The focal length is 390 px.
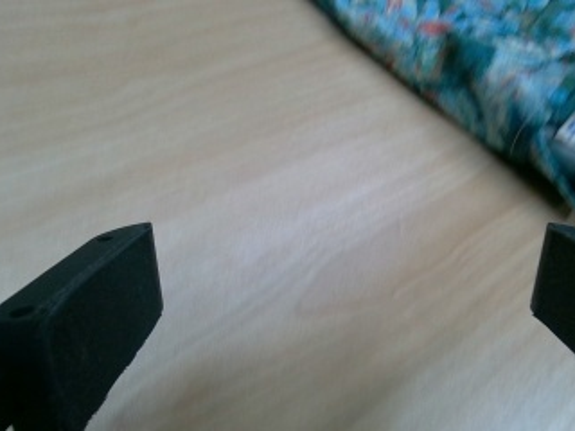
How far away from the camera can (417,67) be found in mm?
195

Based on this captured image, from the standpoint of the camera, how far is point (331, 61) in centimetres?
21.2

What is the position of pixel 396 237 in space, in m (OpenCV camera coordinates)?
(0.043, 0.009, 0.150)

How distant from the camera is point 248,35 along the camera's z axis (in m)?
0.22

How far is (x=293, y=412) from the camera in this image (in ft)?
0.37

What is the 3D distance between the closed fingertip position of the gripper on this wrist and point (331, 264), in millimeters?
29

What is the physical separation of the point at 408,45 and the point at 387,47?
0.01 metres

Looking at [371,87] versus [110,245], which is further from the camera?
[371,87]

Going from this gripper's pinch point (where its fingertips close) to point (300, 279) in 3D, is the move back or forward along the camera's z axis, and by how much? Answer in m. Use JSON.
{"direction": "forward", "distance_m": 0.023}

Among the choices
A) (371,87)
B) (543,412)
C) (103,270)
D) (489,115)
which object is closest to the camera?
(103,270)

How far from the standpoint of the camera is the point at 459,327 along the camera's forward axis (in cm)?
13.2

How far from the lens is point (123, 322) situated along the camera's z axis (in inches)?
3.01

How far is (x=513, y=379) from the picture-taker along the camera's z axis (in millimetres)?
123

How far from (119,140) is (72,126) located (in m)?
0.02

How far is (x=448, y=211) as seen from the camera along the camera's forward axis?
0.528ft

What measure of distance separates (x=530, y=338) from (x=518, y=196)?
67 millimetres

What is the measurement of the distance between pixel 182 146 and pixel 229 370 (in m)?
0.09

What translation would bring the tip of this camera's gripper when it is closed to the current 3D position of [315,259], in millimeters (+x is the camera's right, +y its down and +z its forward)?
(-5, 8, 28)

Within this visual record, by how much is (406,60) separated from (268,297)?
0.14 metres

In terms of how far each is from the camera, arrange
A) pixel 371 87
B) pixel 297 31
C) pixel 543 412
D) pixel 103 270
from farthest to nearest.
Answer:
pixel 297 31, pixel 371 87, pixel 543 412, pixel 103 270

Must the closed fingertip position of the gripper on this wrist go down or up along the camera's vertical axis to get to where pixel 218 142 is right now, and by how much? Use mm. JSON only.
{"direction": "up", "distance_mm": 39}

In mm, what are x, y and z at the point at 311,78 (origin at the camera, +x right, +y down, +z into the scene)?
(13, -71, 201)

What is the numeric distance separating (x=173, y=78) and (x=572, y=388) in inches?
8.01

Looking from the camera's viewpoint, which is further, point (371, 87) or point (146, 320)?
point (371, 87)

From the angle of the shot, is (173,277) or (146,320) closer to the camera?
(146,320)

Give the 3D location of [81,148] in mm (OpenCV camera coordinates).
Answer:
(-81, -27, 158)

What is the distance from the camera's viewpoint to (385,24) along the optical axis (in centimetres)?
20.4
